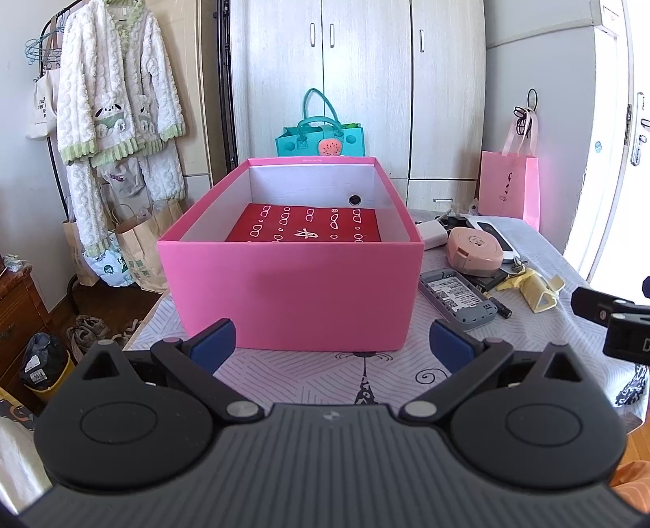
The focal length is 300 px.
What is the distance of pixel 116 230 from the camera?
1.08 metres

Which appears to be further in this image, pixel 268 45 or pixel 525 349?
pixel 268 45

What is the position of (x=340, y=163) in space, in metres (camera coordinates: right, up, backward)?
(0.015, 0.139, -0.468)

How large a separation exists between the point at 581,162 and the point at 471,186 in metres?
0.72

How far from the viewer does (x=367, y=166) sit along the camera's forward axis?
1.524ft

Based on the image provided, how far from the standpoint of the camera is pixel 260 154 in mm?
1179

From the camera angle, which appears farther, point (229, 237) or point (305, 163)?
point (305, 163)

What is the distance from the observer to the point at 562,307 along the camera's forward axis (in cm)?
30.1

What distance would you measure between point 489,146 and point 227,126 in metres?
1.16

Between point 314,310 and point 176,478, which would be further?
point 314,310

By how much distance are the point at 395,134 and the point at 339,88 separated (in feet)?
1.00

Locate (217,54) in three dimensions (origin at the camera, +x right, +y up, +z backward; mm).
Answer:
(-543, 946, -1160)

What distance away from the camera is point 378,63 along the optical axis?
3.393ft

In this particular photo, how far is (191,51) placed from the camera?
1.02 m

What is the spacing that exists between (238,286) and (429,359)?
178 mm

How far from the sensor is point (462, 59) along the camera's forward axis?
40.44 inches

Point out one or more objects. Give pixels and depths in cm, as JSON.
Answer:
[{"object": "red patterned box", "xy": [305, 230], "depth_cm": 43.3}, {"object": "pink open box", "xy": [291, 284], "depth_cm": 22.7}]

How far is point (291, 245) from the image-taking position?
21.0cm
